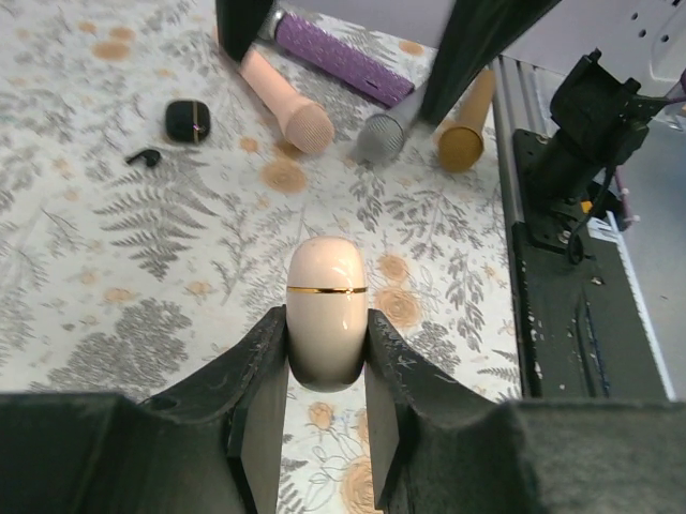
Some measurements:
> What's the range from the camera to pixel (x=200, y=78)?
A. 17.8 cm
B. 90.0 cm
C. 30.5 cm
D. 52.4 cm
D. 52.4 cm
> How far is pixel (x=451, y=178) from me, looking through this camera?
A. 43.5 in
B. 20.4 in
B. 20.4 in
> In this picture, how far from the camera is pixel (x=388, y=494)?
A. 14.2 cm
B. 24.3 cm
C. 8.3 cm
C. 8.3 cm
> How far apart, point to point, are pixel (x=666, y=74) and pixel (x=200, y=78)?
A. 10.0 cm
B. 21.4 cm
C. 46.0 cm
C. 46.0 cm
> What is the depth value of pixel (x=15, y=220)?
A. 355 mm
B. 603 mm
A. 355 mm
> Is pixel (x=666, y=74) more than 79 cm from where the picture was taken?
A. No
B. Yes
A. No
